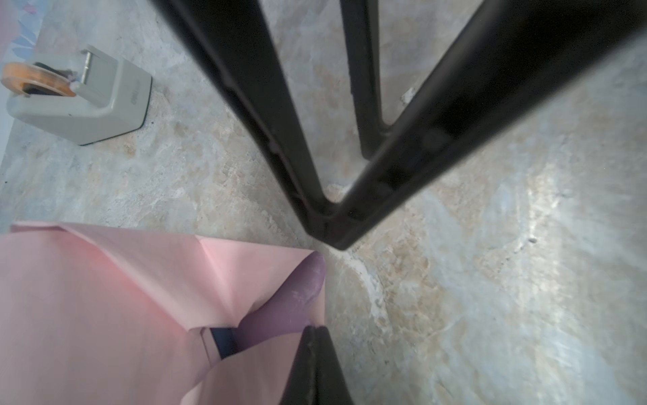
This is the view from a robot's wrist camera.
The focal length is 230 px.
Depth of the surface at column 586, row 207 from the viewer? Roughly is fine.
89 millimetres
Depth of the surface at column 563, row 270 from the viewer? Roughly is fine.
88 millimetres
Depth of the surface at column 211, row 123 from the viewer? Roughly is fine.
175 millimetres
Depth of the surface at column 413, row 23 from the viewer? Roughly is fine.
128 millimetres
